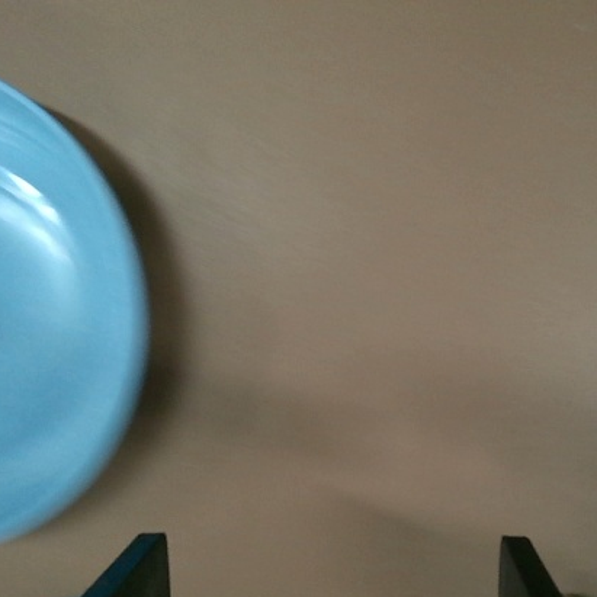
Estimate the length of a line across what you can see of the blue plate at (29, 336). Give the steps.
Real span ≈ 17.3 cm
Edges: (23, 96), (23, 532)
Span in pixels = 532 - 96 = 436 px
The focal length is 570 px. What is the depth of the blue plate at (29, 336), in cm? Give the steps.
Distance = focal length × real span / span in pixels = 570 × 17.3 / 436 = 22.6 cm
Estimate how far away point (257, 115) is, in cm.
23.1
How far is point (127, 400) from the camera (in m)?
0.225
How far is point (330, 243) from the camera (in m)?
0.235
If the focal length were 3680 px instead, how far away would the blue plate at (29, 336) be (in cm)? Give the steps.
Distance = focal length × real span / span in pixels = 3680 × 17.3 / 436 = 146.0 cm
